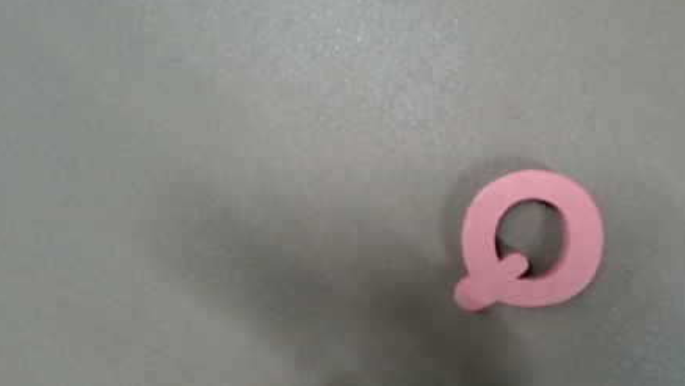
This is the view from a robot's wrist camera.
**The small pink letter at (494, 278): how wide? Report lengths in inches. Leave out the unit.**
1.3

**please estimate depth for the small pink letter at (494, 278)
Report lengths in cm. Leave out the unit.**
14.3

